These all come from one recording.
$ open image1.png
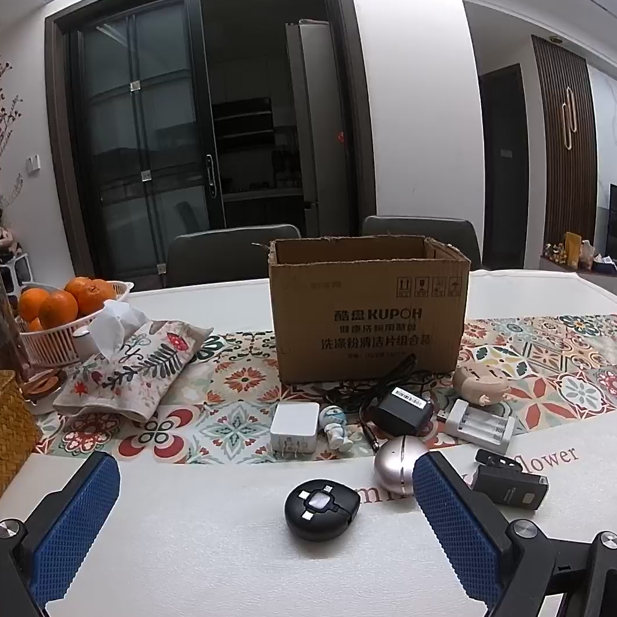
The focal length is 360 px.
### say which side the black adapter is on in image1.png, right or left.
Right

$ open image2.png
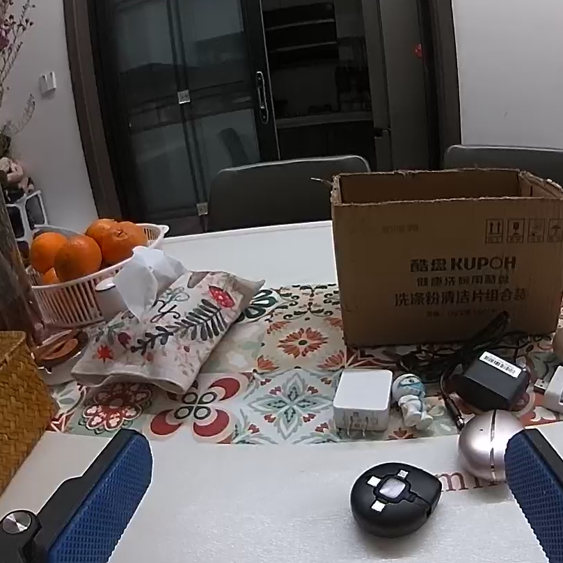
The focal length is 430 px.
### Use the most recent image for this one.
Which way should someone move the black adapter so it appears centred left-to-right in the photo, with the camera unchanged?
Left

